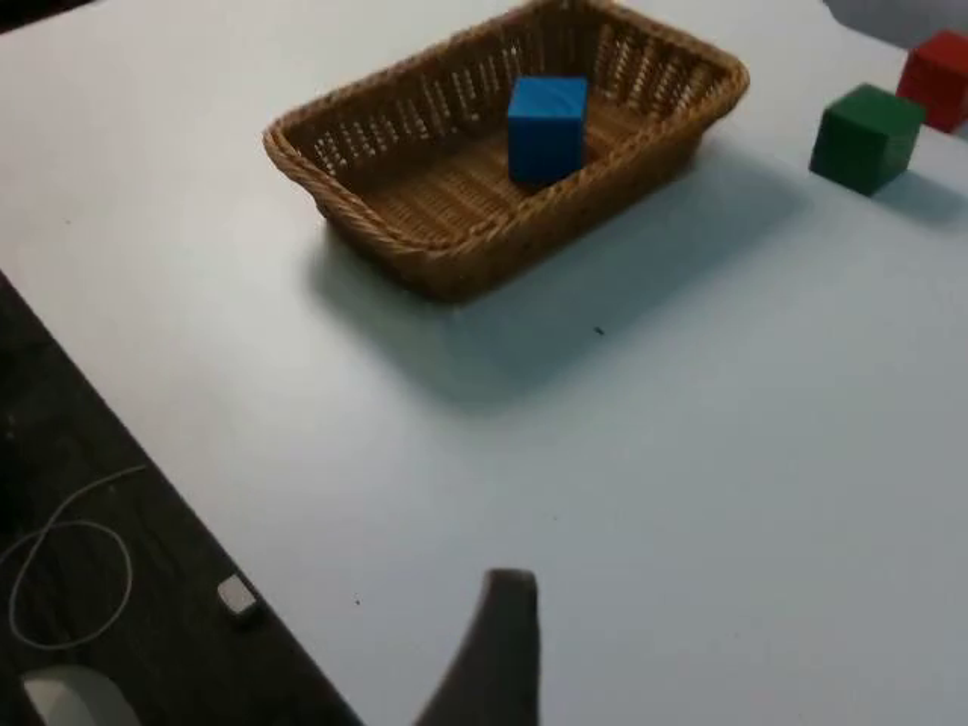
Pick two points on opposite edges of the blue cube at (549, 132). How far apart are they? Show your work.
Physical size ≈ 5.0 cm
Edges: (509, 130), (584, 134)
Apparent size = √((584 − 509)² + (134 − 130)²) = 75 px
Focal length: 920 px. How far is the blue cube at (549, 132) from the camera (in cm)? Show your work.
Distance from the camera = focal length × physical size ÷ apparent size = 920 × 5.0 ÷ 75 = 61.3 cm
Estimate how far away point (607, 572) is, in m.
0.45
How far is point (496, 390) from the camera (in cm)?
52.8
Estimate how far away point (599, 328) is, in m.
0.56
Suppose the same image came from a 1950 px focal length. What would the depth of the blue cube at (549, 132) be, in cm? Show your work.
Distance from the camera = focal length × physical size ÷ apparent size = 1950 × 5.0 ÷ 75 = 130.0 cm
